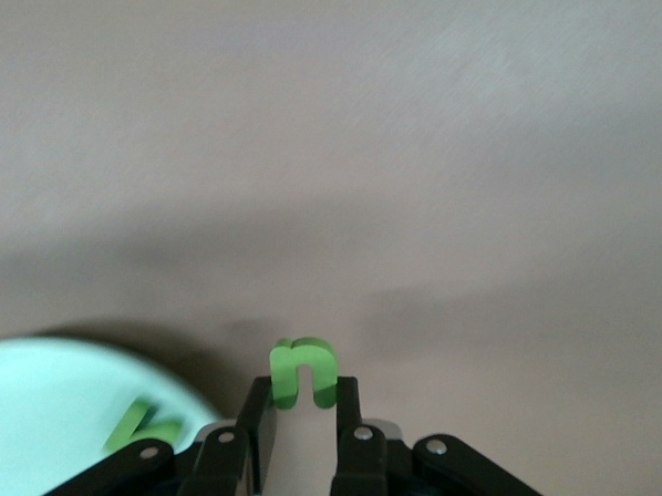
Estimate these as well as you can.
<question>what depth is the surface at [565, 64] at
Reply in plain English.</question>
<answer>From the viewpoint of this photo, the surface at [565, 64] is 19.3 cm away.</answer>
<question>Estimate the camera's range to the surface at [13, 219]. Reply in plain English.</question>
<answer>The camera is separated from the surface at [13, 219] by 21.0 cm.</answer>
<question>Depth estimate for the surface at [43, 161], please. Reply in plain English.</question>
<answer>From the lens, the surface at [43, 161] is about 20.4 cm away.</answer>
<question>the depth at the surface at [126, 227]? Reply in plain English.</question>
<answer>The surface at [126, 227] lies at roughly 21.0 cm from the camera.</answer>
<question>Depth estimate for the surface at [525, 301], please. Reply in plain English.</question>
<answer>The surface at [525, 301] sits 21.5 cm from the camera.</answer>
<question>From the surface at [126, 227], how far is the surface at [43, 161]? Reply in plain English.</question>
<answer>The surface at [126, 227] and the surface at [43, 161] are 5.0 cm apart.</answer>
<question>How much distance separates the camera from the surface at [412, 272]? Reply in plain English.</question>
<answer>The photo places the surface at [412, 272] at a depth of 21.3 cm.</answer>
